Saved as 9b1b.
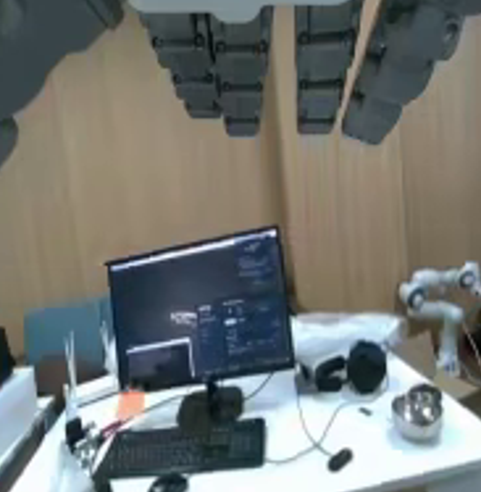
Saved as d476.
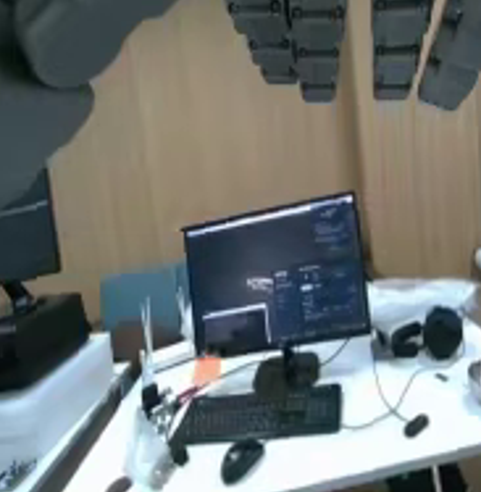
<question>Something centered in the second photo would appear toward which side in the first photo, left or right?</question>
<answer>left</answer>
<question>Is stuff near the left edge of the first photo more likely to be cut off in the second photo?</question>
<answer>no</answer>
